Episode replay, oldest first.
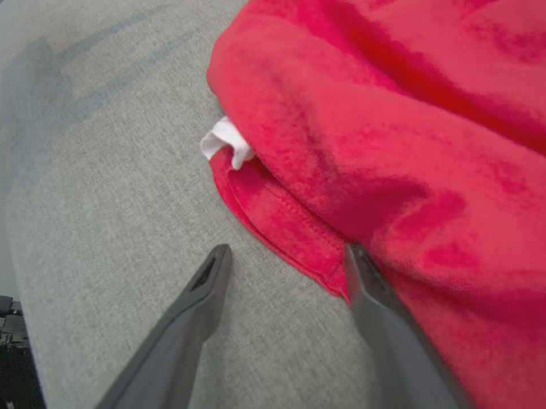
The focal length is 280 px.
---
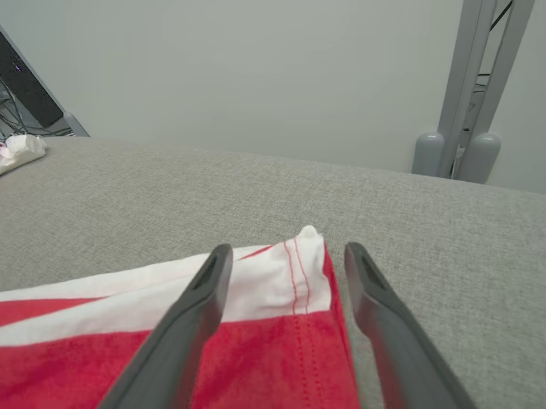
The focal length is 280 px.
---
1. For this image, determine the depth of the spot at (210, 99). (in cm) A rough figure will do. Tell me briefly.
58 cm from the camera.
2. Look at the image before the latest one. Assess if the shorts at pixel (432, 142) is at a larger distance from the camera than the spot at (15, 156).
no
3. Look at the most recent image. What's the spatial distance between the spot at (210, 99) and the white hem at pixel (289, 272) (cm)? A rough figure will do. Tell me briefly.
It comes to 54 cm.
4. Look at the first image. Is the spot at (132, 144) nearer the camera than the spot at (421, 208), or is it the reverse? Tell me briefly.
I'd say the spot at (421, 208).
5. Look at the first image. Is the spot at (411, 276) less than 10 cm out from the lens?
yes
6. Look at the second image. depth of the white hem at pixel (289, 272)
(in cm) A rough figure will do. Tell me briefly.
That's 11 cm.
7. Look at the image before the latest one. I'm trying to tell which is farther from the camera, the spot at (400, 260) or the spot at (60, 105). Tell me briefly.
I'd go with the spot at (60, 105).
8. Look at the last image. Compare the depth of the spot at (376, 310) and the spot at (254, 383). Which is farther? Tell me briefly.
The spot at (254, 383) is the farther one.
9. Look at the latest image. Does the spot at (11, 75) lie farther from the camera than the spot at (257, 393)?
yes
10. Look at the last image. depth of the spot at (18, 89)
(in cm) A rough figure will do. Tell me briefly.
Looks like 138 cm.
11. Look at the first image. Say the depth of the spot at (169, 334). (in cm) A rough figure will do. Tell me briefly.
Around 7 cm.
